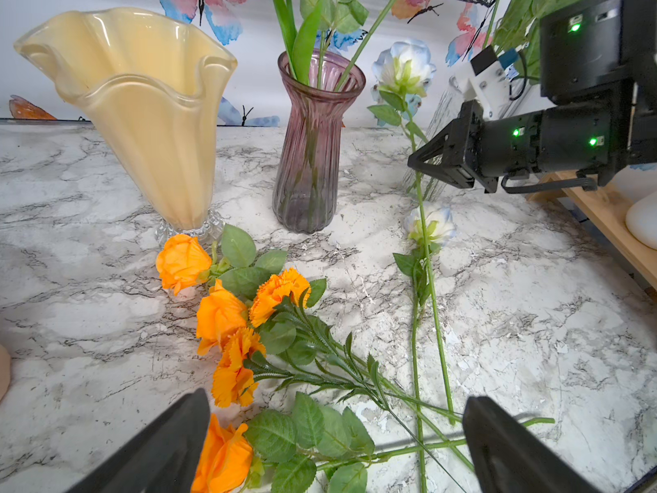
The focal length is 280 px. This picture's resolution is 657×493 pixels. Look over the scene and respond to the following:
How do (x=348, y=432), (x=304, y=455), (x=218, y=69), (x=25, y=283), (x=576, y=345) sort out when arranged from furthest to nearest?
(x=576, y=345) > (x=25, y=283) > (x=348, y=432) > (x=304, y=455) > (x=218, y=69)

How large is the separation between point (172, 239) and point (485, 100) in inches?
15.61

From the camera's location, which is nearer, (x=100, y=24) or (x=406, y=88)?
(x=100, y=24)

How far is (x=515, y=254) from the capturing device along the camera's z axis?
0.508m

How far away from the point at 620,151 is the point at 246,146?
517 millimetres

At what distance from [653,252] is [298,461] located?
660 mm

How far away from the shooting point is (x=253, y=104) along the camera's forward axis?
58.0 centimetres

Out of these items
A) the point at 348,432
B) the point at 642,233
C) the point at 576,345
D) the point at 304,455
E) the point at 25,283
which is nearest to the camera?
the point at 304,455

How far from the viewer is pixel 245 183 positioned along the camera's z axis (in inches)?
19.06

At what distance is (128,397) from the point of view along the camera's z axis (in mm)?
283

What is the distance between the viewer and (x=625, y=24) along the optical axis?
18.1 centimetres

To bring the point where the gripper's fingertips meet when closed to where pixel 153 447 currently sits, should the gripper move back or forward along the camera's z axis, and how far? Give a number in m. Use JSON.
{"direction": "back", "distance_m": 0.023}

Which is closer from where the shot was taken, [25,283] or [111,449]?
[111,449]

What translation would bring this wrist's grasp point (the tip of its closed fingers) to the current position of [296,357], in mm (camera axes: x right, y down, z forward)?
(-38, 67, 219)

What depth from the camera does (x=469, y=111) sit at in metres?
0.280

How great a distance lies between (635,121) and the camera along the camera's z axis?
18.2cm

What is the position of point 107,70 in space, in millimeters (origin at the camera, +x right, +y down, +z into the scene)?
(-198, -149, 256)

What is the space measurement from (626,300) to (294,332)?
2.034 feet

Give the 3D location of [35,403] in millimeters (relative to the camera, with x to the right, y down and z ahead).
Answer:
(-280, 140, 268)

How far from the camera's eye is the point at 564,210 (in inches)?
24.42

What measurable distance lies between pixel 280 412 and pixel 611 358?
1.670 ft

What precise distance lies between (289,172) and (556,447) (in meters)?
0.467

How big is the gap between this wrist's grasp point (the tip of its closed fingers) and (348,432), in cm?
23.9

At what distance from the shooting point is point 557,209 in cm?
61.7

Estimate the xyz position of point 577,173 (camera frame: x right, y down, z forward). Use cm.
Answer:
(21.3, -5.9, 23.2)

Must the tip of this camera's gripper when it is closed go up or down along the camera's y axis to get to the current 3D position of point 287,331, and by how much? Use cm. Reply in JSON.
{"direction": "down", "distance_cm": 3.9}

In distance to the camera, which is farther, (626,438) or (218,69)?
(626,438)
